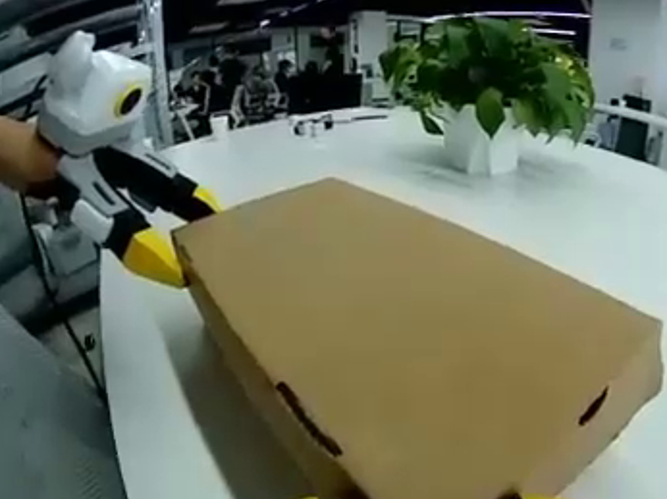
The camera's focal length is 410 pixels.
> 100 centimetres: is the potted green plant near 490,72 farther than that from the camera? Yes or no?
No
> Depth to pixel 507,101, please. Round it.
About 58 centimetres from the camera.
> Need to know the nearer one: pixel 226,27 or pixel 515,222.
Pixel 515,222 is closest.
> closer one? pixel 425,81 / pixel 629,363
Pixel 629,363 is nearer the lens.
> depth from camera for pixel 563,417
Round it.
It's roughly 10 centimetres from the lens.
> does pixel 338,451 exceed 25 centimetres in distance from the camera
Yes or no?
No
